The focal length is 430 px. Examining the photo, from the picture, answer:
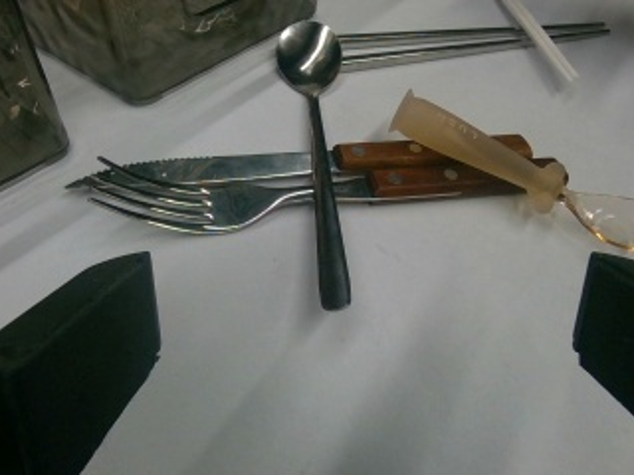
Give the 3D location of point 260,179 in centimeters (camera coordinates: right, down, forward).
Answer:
(-2.3, -2.4, 17.9)

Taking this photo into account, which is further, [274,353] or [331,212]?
[331,212]

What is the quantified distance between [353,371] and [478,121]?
0.529 feet

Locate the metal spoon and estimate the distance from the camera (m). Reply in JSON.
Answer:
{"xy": [321, 157], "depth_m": 0.186}

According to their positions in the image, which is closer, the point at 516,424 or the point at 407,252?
the point at 516,424

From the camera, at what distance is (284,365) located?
138 millimetres

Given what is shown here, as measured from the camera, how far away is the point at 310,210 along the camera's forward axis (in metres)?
0.178

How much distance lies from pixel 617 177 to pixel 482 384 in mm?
149

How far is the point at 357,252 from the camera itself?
6.63 inches

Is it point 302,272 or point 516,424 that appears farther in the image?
point 302,272

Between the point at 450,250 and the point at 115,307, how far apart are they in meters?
0.135

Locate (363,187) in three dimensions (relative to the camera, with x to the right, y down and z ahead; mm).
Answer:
(20, -21, 182)

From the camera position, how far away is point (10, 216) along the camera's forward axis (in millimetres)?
161

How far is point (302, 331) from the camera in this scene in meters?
0.145

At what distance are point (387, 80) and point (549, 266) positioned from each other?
13.7 cm

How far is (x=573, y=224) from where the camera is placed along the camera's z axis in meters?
0.191

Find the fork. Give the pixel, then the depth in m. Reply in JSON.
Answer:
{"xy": [205, 202], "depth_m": 0.170}

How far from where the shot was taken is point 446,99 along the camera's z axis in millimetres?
241

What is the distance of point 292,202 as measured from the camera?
6.95 inches

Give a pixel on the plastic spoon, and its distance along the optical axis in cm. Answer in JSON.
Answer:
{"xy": [541, 183], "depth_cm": 18.1}
